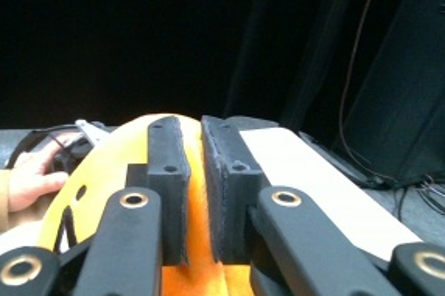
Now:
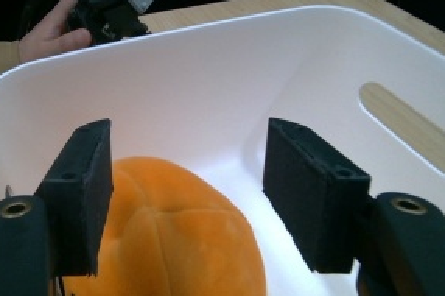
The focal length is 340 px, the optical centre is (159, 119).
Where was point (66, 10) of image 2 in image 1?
[51, 153]
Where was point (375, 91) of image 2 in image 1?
hidden
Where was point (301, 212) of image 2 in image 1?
on the gripper
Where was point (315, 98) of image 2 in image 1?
hidden
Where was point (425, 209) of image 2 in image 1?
on the gripper
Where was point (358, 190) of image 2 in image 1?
on the gripper
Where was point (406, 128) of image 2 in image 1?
hidden
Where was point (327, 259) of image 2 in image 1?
on the gripper
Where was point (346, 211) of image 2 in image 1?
on the gripper
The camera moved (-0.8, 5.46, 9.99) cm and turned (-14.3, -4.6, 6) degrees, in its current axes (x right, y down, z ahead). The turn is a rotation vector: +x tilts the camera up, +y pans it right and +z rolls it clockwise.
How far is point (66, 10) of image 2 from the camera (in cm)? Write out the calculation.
In image 1: (51, 153)
Lens distortion: small
With the camera's turn undone = (51, 153) rotated by (14.3, 4.6, -6) degrees = (80, 77)
Parallax in y = 77 - 10 = 67 px
Pixels from centre = 77 - 119 = -42 px
Depth = (focal length × move down - pixels from centre × move ahead) / parallax = (340 × 5.46 - (-42) × 9.99) / 67 = (1856.4 - (-419.58)) / 67 = 2275.98 / 67 = 34.0 cm
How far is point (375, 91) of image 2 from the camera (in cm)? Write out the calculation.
In image 1: hidden, so can't triangulate
Estimated depth ≈ 40.4 cm
